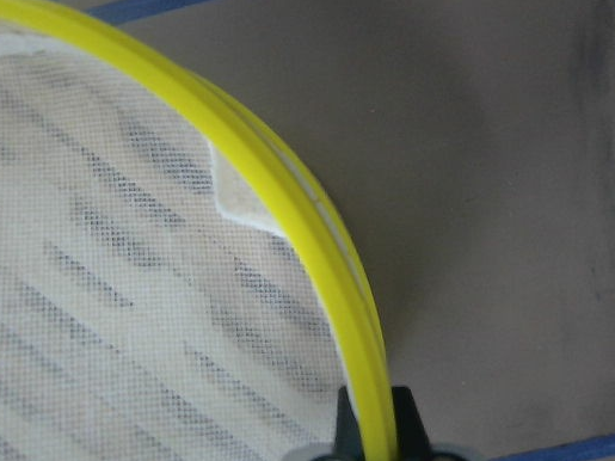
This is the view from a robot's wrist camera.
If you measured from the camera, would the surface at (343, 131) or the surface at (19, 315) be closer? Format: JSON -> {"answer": "surface at (19, 315)"}
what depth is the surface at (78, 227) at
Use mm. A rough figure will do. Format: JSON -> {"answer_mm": 157}
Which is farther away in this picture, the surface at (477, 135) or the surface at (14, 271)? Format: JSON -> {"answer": "surface at (477, 135)"}
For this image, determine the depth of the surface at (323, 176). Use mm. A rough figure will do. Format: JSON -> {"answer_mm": 240}
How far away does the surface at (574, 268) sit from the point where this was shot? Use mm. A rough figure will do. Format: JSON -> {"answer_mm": 234}
